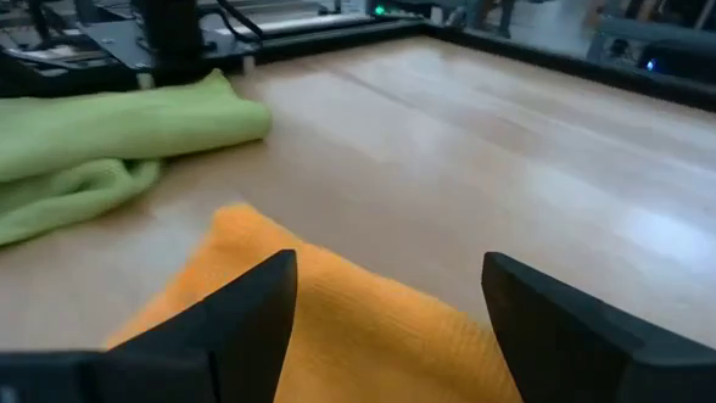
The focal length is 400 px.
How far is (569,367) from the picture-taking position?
0.230ft

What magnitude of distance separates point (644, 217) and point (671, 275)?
0.05 meters

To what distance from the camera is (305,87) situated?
0.40 meters

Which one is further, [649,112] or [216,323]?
[649,112]

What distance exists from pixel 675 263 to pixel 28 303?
0.31 meters

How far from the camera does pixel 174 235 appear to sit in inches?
8.25

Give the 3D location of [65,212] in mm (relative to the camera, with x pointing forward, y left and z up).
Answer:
(203, 150, -6)

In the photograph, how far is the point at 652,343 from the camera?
0.196ft

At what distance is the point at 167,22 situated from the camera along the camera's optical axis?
36.5 cm

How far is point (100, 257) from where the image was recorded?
0.636ft

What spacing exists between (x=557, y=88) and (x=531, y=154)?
7.09 inches

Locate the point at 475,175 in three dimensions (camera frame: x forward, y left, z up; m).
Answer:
(0.269, -0.080, 0.017)

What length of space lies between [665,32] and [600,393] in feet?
10.79

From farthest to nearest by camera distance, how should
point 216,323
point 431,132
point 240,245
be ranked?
point 431,132 → point 240,245 → point 216,323

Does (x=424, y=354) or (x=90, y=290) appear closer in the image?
(x=424, y=354)

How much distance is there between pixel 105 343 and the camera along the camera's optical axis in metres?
0.15

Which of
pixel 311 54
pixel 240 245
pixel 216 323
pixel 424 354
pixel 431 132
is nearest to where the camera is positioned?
pixel 216 323

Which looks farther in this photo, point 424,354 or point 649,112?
point 649,112

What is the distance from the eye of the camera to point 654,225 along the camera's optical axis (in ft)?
0.75

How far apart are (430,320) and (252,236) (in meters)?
0.07

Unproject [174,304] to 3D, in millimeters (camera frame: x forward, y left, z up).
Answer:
(145, 67, -38)

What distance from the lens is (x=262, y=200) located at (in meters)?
0.24

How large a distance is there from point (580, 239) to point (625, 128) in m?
0.19
